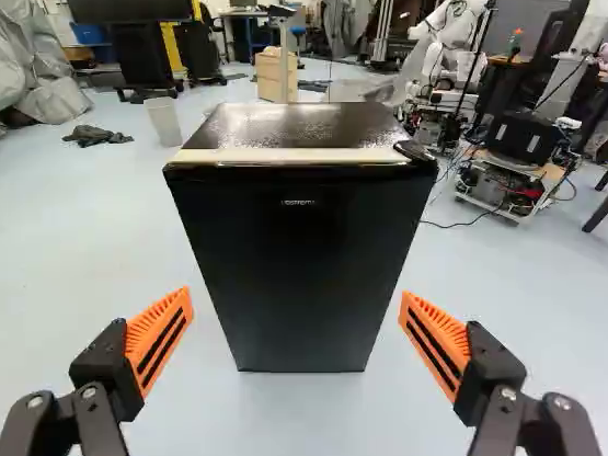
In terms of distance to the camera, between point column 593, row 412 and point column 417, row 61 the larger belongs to point column 417, row 61.
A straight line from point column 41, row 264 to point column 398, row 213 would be one hundred eighty-six centimetres long.
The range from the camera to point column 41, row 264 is one hundred thirty-eight centimetres.
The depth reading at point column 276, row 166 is forty-seven centimetres.
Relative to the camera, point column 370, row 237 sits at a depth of fifty-four centimetres.
